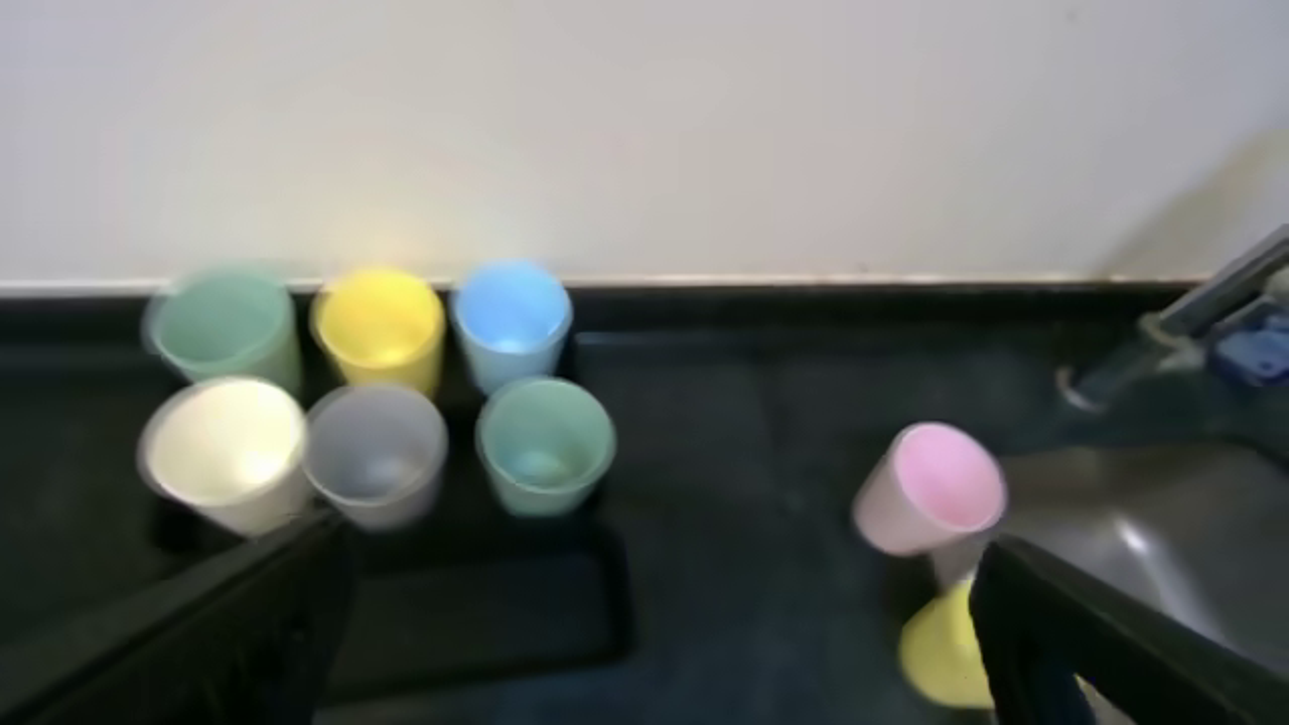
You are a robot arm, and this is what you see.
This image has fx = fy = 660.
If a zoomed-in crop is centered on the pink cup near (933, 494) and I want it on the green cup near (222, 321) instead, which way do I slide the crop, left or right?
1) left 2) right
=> 1
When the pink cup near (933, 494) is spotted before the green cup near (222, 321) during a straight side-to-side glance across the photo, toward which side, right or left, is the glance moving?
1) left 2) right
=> 1
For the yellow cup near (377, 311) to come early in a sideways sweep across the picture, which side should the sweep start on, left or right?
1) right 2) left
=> 2
